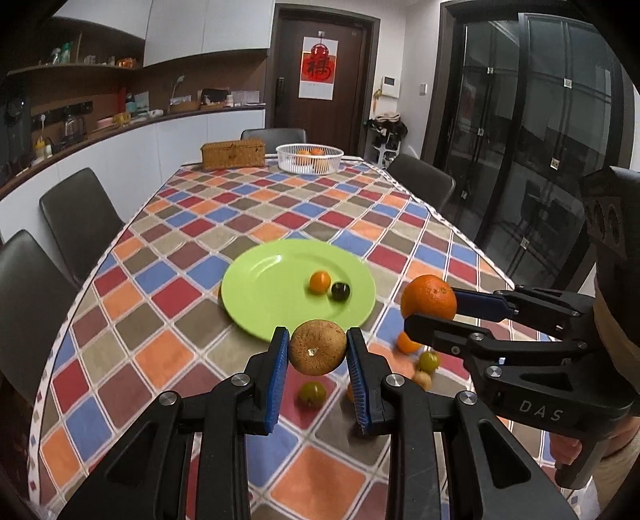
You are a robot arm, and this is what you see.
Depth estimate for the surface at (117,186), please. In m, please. 0.968 m.
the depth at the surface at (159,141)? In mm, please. 1442 mm.
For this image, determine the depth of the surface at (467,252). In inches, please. 19.8 in.
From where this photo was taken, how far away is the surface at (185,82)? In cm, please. 138.6 cm.
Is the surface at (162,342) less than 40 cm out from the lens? Yes.
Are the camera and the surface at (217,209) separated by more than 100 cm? No.
